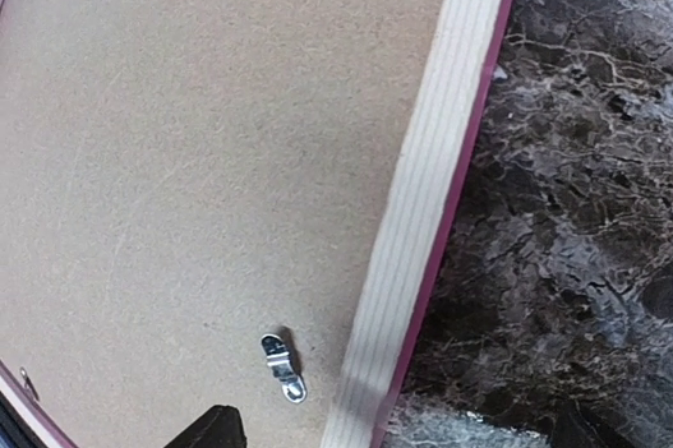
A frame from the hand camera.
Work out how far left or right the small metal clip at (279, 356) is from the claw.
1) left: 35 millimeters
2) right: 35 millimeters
1

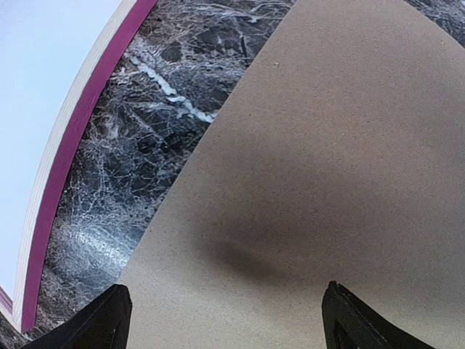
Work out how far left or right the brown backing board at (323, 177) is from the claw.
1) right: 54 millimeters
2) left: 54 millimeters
1

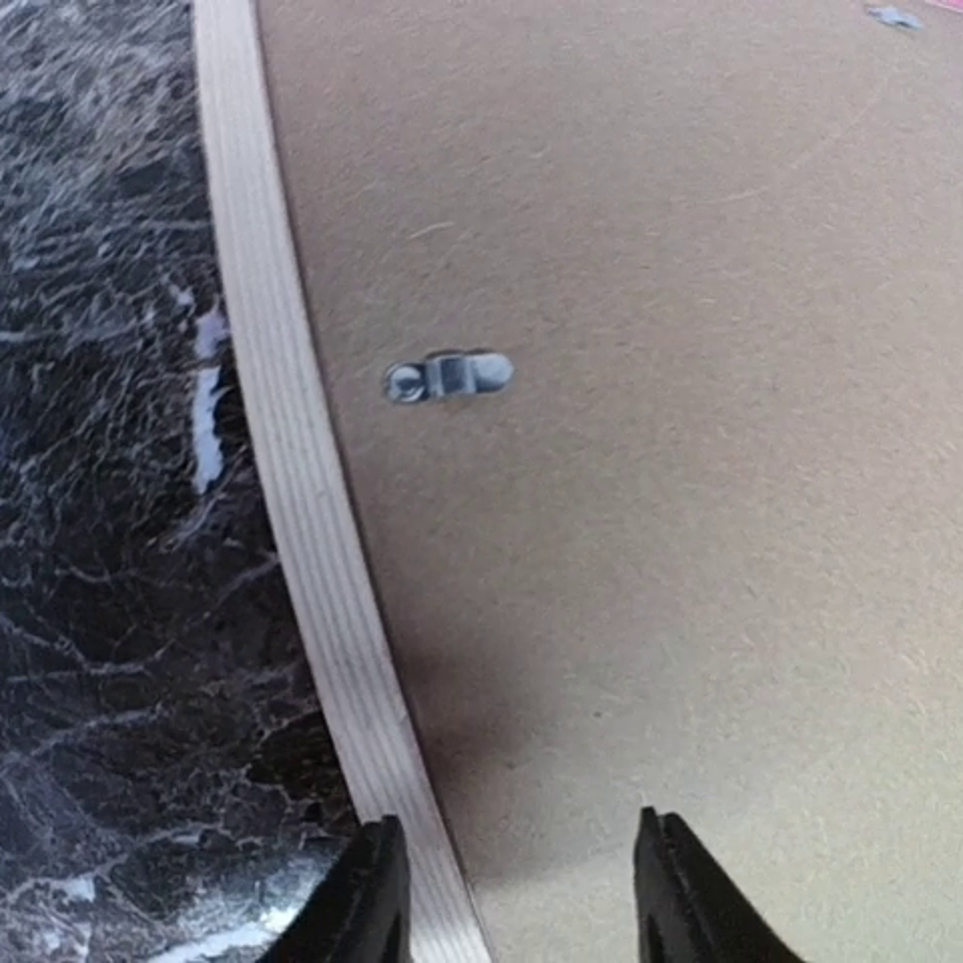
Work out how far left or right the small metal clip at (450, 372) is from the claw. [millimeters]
Left: 14 millimeters

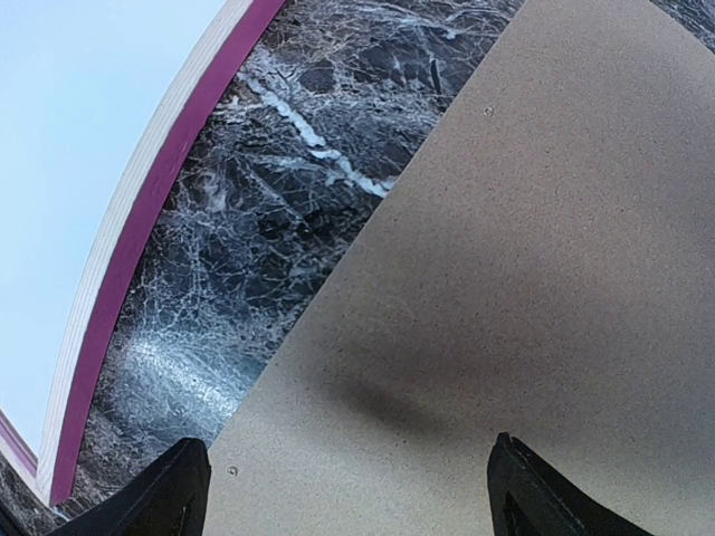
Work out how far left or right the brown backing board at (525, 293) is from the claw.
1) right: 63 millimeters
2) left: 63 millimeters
1

